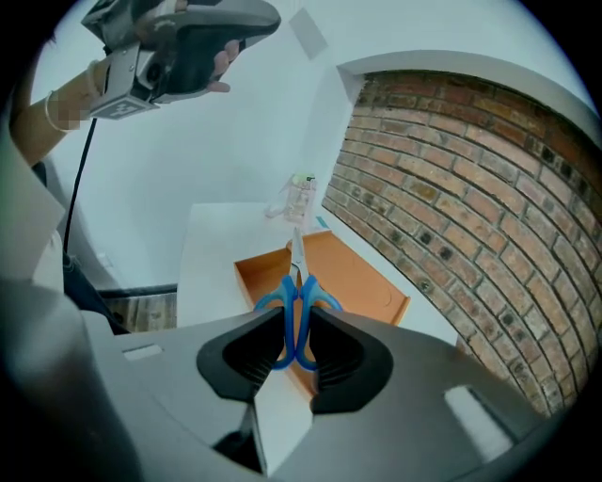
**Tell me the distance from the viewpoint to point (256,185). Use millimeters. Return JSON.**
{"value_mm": 561}

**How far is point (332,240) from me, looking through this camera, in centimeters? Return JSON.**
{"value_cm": 34}

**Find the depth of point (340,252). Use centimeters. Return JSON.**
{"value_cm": 31}

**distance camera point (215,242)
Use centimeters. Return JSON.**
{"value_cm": 33}

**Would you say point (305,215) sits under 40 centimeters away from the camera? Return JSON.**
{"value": false}

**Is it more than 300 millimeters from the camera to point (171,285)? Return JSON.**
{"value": true}

